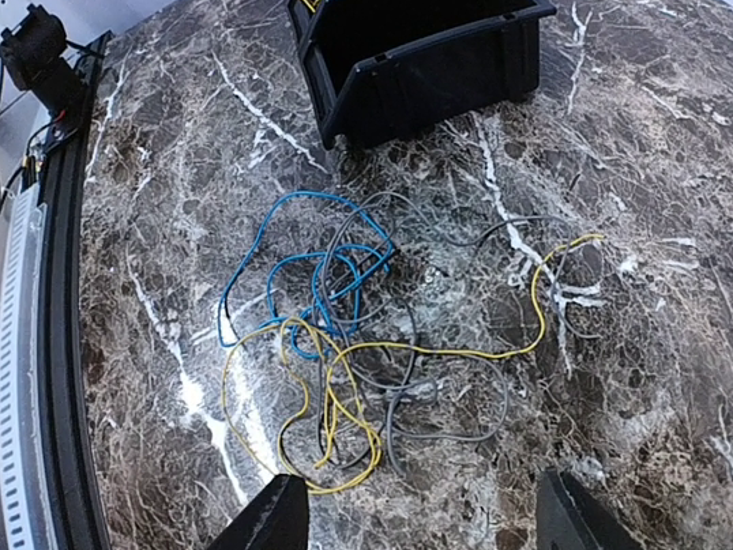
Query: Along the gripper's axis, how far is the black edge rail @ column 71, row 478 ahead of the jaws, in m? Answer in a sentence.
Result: Only counting the approach direction, the black edge rail @ column 71, row 478 is forward of the fingertip plane by 0.091 meters.
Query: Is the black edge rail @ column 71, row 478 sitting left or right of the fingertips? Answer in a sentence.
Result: Compared with the jaws, the black edge rail @ column 71, row 478 is off to the left.
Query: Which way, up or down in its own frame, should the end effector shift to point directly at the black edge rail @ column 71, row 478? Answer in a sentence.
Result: In gripper coordinates, the vertical direction toward the black edge rail @ column 71, row 478 is down.
